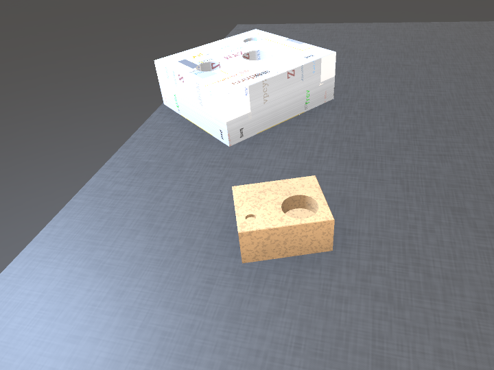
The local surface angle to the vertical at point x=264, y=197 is 90°.
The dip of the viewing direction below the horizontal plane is 37°.
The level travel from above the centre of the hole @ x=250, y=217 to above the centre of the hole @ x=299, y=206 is 43 millimeters.
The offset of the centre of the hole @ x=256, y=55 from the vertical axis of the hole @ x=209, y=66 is 71 millimeters.
